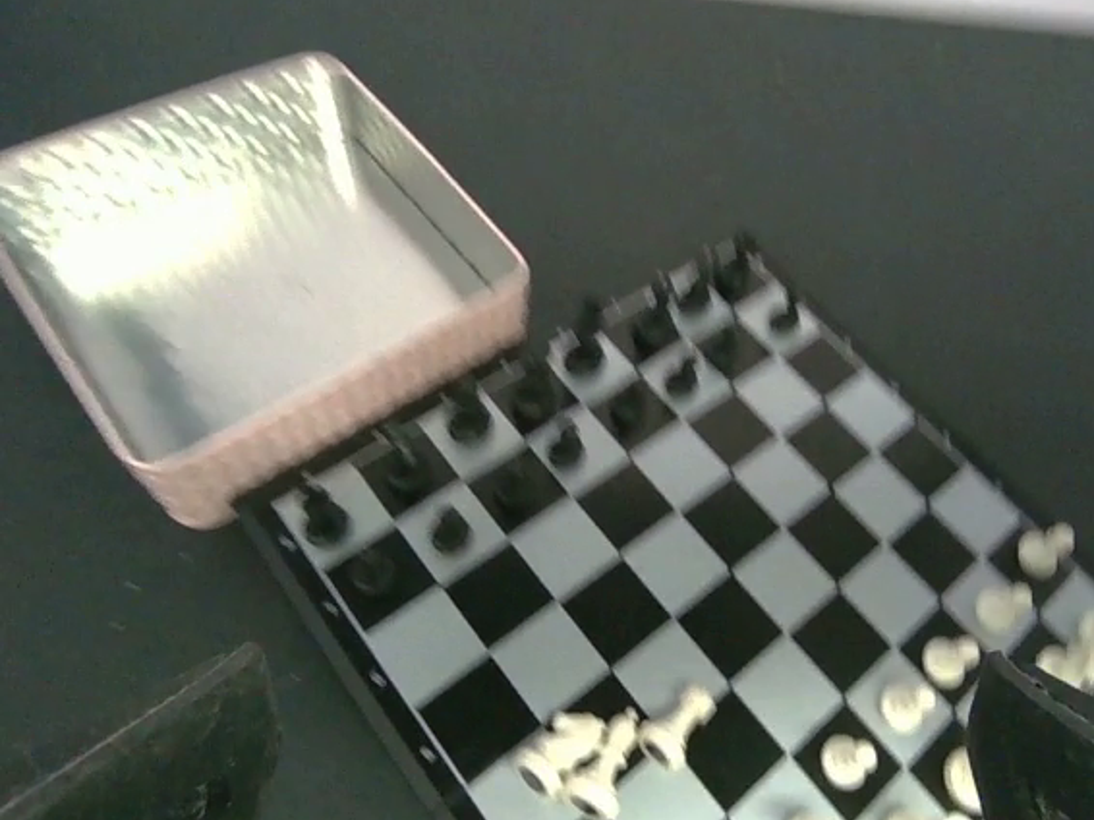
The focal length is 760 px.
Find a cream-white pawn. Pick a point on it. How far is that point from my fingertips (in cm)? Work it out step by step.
Where the fingertips would meet: pixel (626, 700), depth ≈ 9.6 cm
Cream-white pawn: pixel (663, 737), depth ≈ 25.5 cm
Forward = object depth - fingertip depth = 25.5 - 9.6 = 15.9 cm
Right of the fingertips ≈ 1.4 cm
Down from the fingertips ≈ 6.8 cm
Total distance = sqrt(forward^2 + right^2 + down^2) = sqrt(15.9^2 + 1.4^2 + 6.8^2) = 17.3 cm
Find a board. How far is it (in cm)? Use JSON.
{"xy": [762, 538], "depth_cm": 31.4}
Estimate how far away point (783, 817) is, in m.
0.26
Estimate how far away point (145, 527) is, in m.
0.29
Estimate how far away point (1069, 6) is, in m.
0.63
